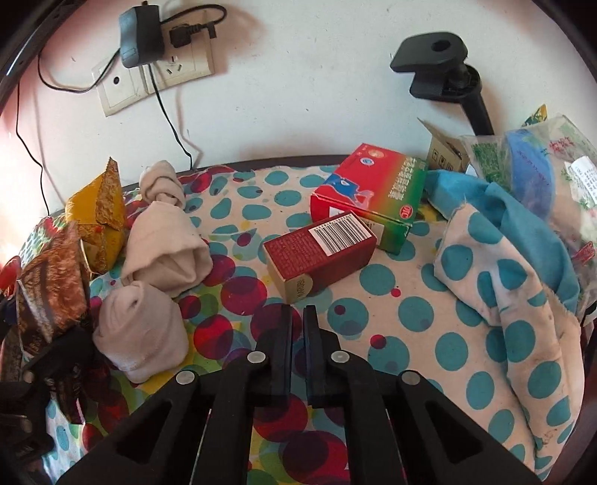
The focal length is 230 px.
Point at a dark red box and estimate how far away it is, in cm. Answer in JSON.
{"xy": [309, 258], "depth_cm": 12.2}
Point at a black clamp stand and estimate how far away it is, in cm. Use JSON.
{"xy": [440, 86], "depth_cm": 14.3}
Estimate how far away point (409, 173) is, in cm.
17.1
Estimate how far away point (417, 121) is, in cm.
22.1
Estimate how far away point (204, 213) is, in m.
0.20
